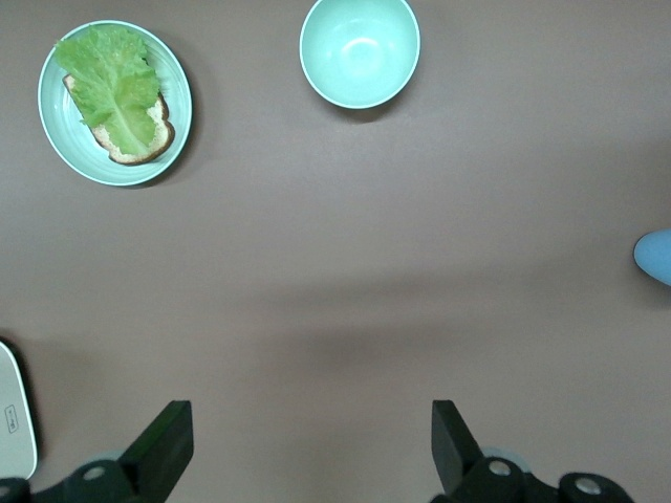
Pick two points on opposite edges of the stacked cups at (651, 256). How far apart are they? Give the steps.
True span: about 5.5 cm
Edges: (651, 232), (651, 277)
Span in the image = 277 - 232 = 45 px
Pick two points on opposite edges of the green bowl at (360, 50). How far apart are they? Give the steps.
True span: about 13.3 cm
Edges: (300, 55), (418, 55)
Span in the image = 418 - 300 = 118 px
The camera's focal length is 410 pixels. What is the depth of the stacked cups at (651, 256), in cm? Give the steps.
Depth = focal length * true span / span in the image = 410 * 5.5 / 45 = 50.1 cm
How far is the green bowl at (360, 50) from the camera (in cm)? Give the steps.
Depth = focal length * true span / span in the image = 410 * 13.3 / 118 = 46.2 cm
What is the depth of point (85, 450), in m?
0.610
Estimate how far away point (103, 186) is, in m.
0.546
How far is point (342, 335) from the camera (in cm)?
55.5
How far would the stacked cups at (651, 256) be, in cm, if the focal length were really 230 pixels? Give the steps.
Depth = focal length * true span / span in the image = 230 * 5.5 / 45 = 28.1 cm
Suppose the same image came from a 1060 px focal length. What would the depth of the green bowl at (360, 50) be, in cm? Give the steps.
Depth = focal length * true span / span in the image = 1060 * 13.3 / 118 = 119.5 cm
